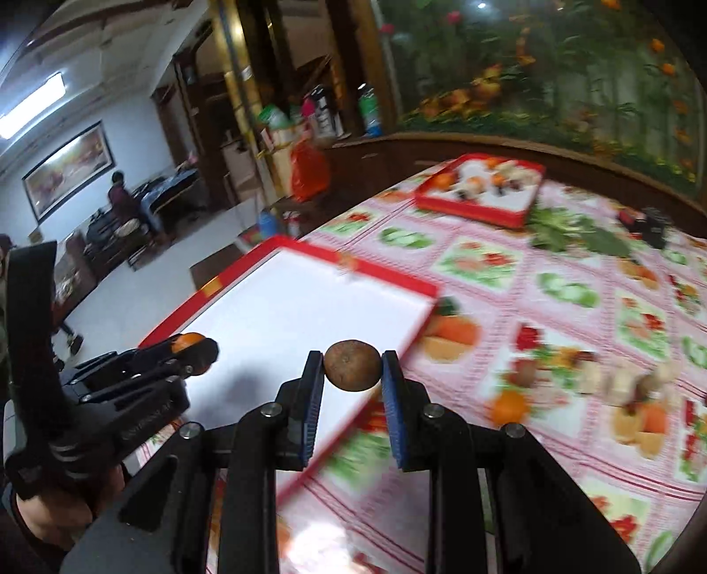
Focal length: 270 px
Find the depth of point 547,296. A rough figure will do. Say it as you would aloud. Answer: Twenty-three centimetres
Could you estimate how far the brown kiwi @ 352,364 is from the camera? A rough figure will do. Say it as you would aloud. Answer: Eleven centimetres
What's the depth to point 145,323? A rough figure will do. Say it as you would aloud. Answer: One hundred sixty-four centimetres
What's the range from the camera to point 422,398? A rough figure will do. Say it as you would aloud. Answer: Nine centimetres
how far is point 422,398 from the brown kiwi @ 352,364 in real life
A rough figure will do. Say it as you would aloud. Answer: Four centimetres
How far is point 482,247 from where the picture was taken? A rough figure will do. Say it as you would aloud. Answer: Thirty-two centimetres
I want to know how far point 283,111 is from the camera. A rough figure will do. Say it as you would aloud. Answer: One hundred fifty-nine centimetres
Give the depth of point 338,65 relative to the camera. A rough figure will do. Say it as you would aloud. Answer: One hundred eight centimetres
